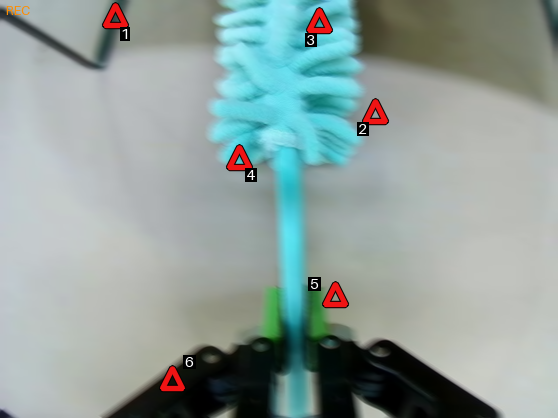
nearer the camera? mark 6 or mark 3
Should be mark 6.
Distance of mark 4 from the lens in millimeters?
That's 138 mm.
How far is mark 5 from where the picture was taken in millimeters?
The depth is 199 mm.
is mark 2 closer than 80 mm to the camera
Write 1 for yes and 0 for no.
0
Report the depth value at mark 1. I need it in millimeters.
The depth is 199 mm.
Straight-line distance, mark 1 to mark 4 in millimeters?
Estimated: 194 mm.
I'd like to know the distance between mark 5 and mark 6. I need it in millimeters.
129 mm or so.
